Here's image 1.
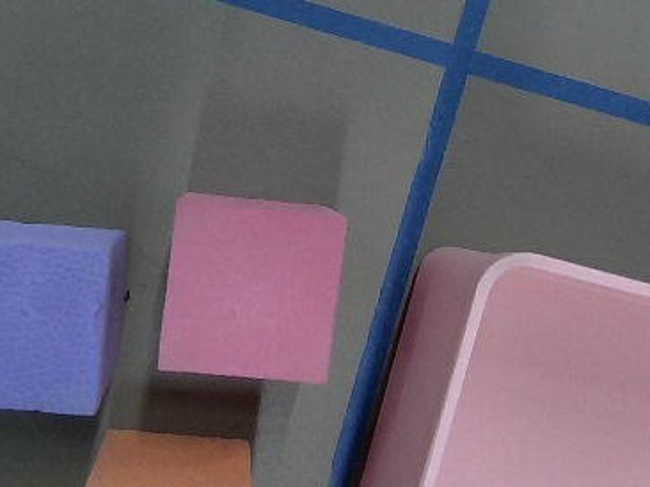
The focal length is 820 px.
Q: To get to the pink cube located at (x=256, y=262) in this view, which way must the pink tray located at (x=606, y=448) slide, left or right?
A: Left.
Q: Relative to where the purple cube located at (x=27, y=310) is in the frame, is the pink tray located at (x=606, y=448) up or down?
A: Down.
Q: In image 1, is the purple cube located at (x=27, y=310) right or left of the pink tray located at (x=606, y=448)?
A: Left.
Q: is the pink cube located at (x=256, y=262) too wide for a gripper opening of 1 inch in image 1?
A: Yep.
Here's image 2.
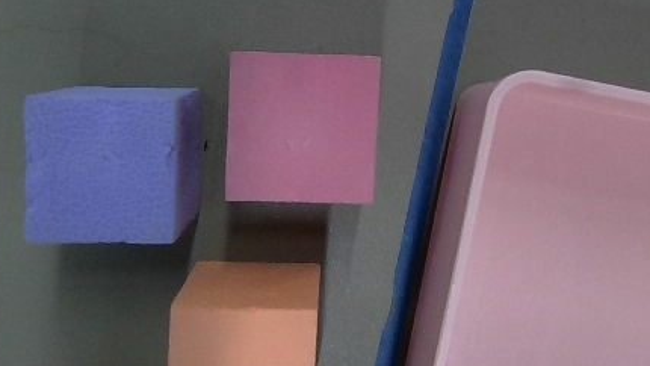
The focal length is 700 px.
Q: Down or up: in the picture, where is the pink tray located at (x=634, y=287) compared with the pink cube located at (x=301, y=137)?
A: Down.
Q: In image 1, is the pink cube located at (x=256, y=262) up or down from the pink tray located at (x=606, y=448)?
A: Up.
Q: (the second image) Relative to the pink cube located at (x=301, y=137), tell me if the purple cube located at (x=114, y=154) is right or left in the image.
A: Left.
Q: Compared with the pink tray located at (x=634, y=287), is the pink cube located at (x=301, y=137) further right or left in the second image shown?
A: Left.
